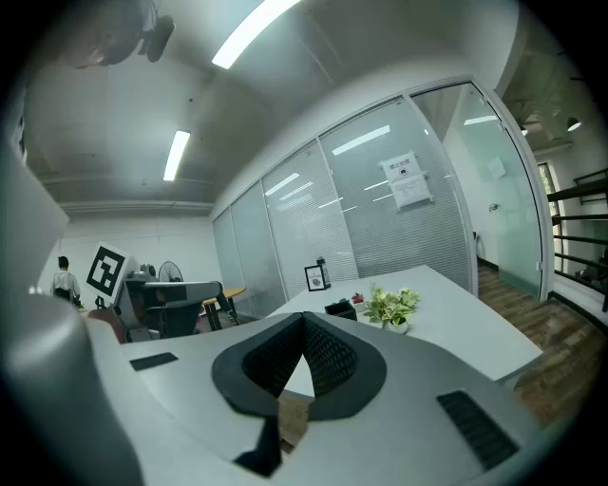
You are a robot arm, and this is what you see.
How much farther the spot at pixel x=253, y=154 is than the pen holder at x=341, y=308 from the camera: 1.82 meters.
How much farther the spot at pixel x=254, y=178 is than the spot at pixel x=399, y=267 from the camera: 1.08 meters.
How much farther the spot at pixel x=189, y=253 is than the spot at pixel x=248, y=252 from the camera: 0.43 meters.
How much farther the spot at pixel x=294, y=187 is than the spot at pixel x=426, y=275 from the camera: 1.10 meters.
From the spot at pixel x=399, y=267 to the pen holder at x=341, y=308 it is 1.06 meters.
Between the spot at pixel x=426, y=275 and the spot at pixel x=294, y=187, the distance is 1.68 meters.
